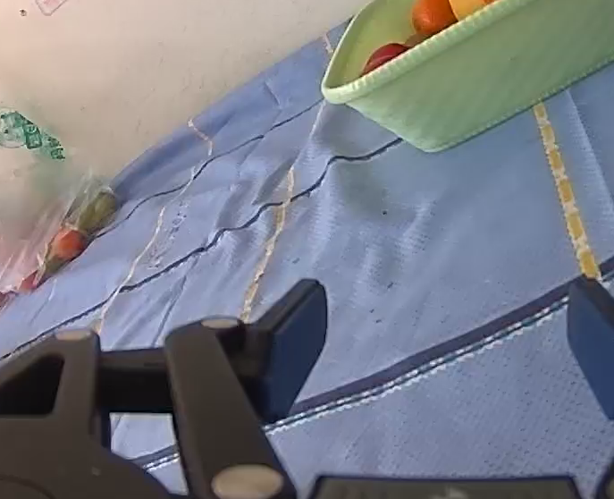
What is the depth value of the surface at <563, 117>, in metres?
Approximately 0.249 metres.
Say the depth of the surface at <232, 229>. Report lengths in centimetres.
It's roughly 40.0 centimetres from the lens.
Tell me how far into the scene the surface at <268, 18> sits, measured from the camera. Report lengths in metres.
That's 0.582 metres.
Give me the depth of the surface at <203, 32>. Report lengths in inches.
Roughly 23.7 inches.
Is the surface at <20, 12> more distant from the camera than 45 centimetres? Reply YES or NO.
YES.
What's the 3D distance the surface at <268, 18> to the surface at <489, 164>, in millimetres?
Roughly 380 millimetres in a straight line.
